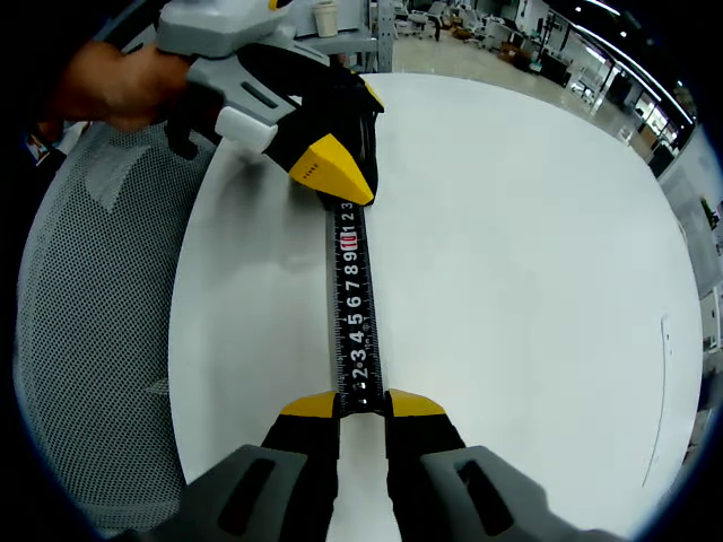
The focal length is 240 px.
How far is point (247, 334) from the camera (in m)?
0.145
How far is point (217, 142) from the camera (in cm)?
23.2
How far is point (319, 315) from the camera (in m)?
0.148
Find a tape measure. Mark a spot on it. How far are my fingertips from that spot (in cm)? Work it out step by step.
Where the fingertips would meet: pixel (372, 388), depth ≈ 12.5 cm
Tape measure: pixel (359, 384), depth ≈ 11.4 cm
Forward = object depth - fingertip depth = 11.4 - 12.5 = -1.1 cm
Right of the fingertips ≈ -0.7 cm
Down from the fingertips ≈ -0.8 cm
Distance = sqrt(forward^2 + right^2 + down^2) = sqrt((-1.1)^2 + (-0.7)^2 + (-0.8)^2) = 1.5 cm
